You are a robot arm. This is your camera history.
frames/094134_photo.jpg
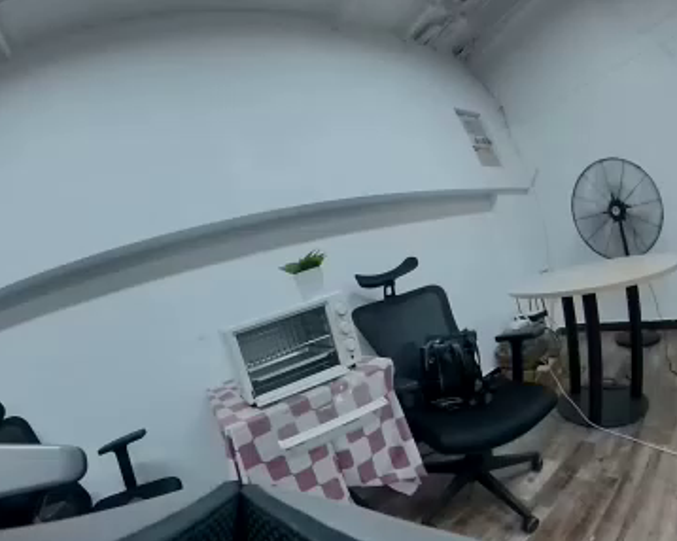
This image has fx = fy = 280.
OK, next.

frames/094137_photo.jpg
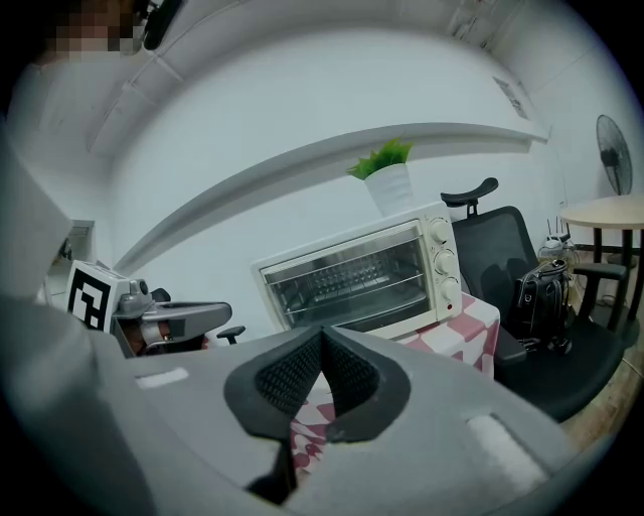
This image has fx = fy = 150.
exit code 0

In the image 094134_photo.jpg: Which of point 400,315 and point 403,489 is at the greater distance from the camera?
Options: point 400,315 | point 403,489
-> point 400,315
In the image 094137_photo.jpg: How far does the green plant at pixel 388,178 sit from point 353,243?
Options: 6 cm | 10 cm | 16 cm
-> 16 cm
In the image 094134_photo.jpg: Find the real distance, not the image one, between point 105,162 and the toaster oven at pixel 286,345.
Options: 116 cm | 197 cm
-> 116 cm
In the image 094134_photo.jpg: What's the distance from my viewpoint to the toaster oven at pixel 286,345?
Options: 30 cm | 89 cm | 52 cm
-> 89 cm
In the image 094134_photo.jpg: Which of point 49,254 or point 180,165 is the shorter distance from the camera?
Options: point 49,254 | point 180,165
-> point 49,254
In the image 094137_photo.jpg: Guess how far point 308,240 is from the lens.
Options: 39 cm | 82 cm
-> 82 cm
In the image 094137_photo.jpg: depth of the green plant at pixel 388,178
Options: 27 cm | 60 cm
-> 27 cm
